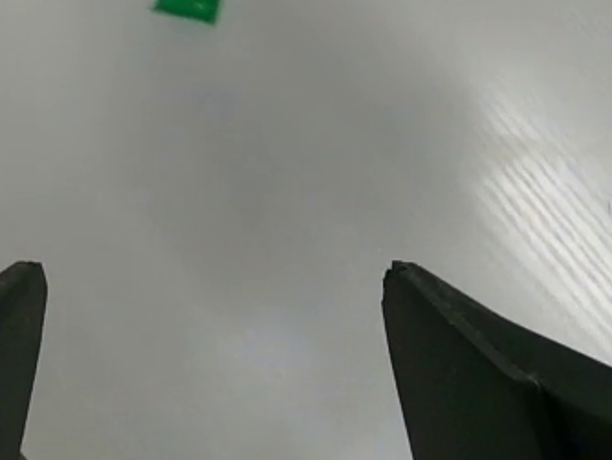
1. Depth of the spot at (x=129, y=160) from the viewer? Give it in millimeters. A rough figure will do.
391
2. Find the depth of the spot at (x=334, y=17). Give it in millimeters. A rough figure will do.
362
3. What's the camera depth reading for the spot at (x=275, y=132)? Give it in millimeters. A rough figure will do.
375
4. How far from the camera would you say the spot at (x=552, y=30) is? Give it in millimeters. A rough figure will do.
347
5. Estimate the camera's range to the spot at (x=382, y=211). Give it in millimeters. A rough figure will do.
372
6. What's the range from the camera to the spot at (x=121, y=182)? Give it in millimeters. A rough figure will do.
393
